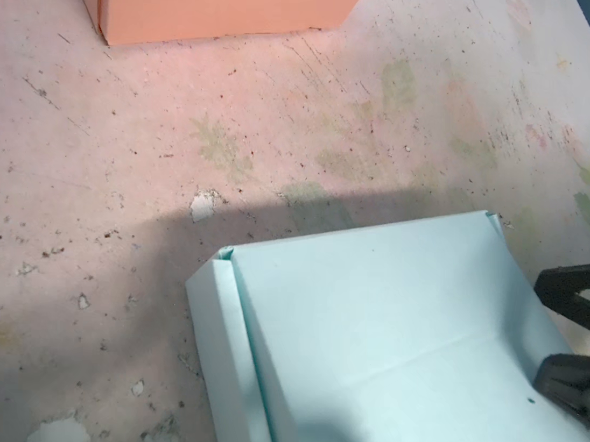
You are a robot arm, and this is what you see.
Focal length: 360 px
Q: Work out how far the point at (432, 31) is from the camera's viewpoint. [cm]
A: 30.7
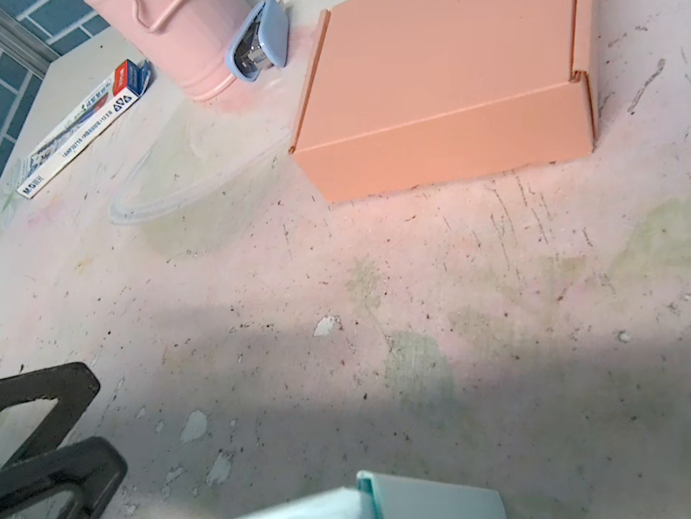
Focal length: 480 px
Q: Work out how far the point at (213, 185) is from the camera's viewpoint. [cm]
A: 38.7
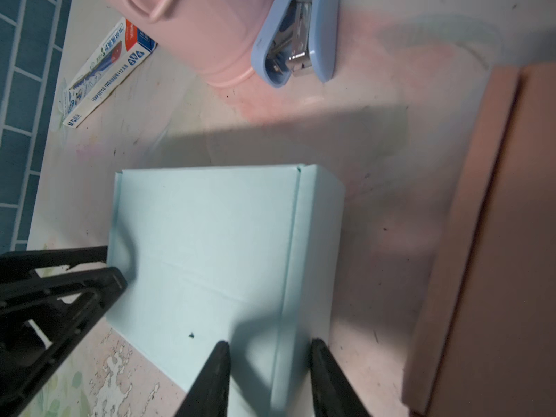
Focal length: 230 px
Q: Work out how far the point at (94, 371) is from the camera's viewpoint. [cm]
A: 24.0
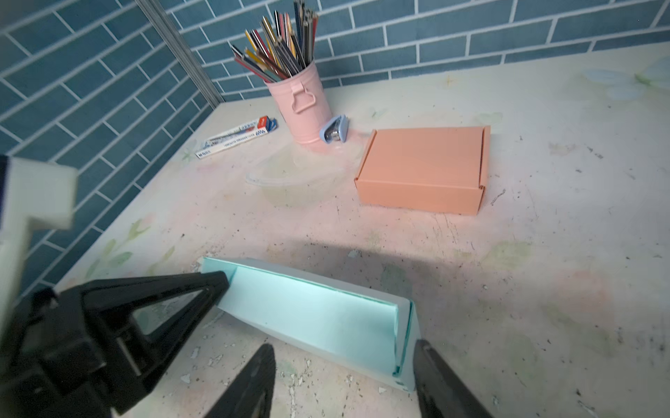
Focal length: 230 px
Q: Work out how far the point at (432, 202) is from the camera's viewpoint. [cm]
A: 29.1
